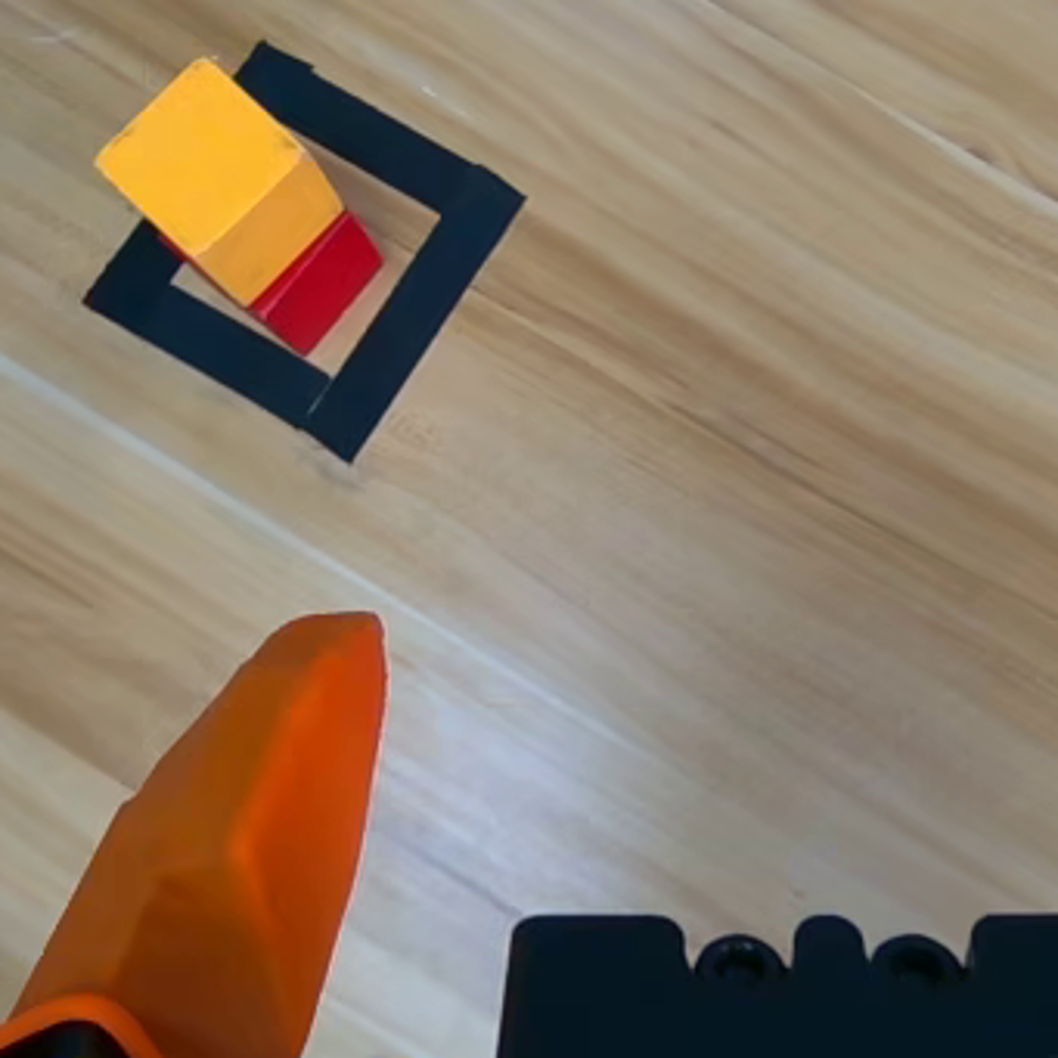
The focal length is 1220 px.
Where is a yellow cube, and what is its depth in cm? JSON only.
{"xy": [203, 162], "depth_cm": 30.4}
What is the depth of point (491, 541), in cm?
37.7
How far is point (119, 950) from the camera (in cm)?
9.2
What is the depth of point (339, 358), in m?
0.382
